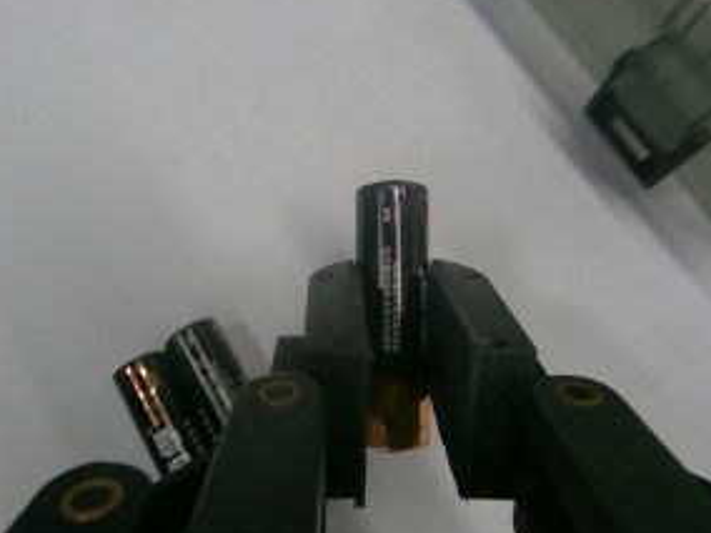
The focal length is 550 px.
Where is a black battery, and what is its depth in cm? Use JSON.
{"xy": [201, 356], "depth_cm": 12.6}
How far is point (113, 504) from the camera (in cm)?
5.7
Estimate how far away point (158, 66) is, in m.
0.162
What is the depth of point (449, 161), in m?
0.148
